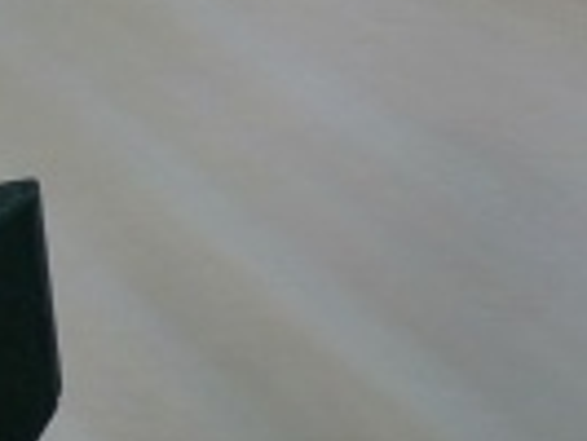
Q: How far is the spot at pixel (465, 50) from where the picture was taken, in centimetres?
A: Approximately 16.8 centimetres.
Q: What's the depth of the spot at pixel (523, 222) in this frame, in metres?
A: That's 0.148 metres.
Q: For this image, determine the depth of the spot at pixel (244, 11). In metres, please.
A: Approximately 0.181 metres.
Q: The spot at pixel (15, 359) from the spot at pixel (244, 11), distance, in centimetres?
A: 10.7 centimetres
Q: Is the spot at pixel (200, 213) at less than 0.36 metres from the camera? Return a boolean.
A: True
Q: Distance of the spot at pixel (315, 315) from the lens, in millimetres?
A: Maybe 147 millimetres.
